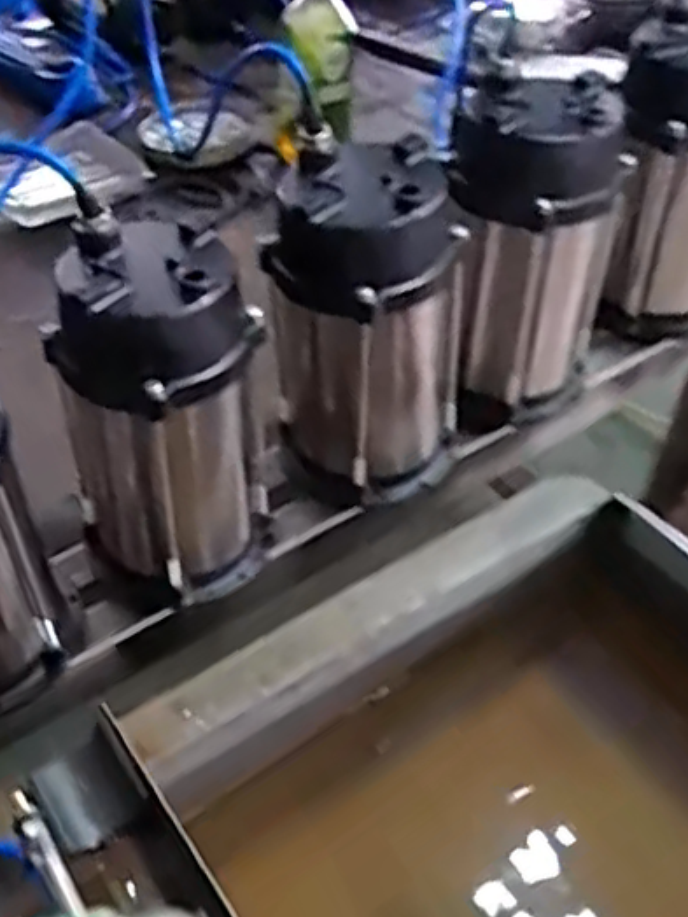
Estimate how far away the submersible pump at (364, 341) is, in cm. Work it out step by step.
Edge pixels: (364, 143), (364, 502)
Physical span ~ 26.2 cm
Span in pixels = 502 - 143 = 359 px
Focal length ~ 1000 px
Depth = focal length * physical span / span in pixels = 1000 * 26.2 / 359 = 73.0 cm
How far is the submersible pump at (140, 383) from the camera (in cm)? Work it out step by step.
Edge pixels: (173, 222), (180, 601)
Physical span ~ 25.8 cm
Span in pixels = sqrt((180 - 173)**2 + (601 - 222)**2) = 379 px
Depth = focal length * physical span / span in pixels = 1000 * 25.8 / 379 = 68.1 cm
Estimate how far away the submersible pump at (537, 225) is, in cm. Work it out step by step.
Edge pixels: (500, 62), (512, 422)
Physical span ~ 28.2 cm
Span in pixels = sqrt((512 - 500)**2 + (422 - 62)**2) = 360 px
Depth = focal length * physical span / span in pixels = 1000 * 28.2 / 360 = 78.3 cm
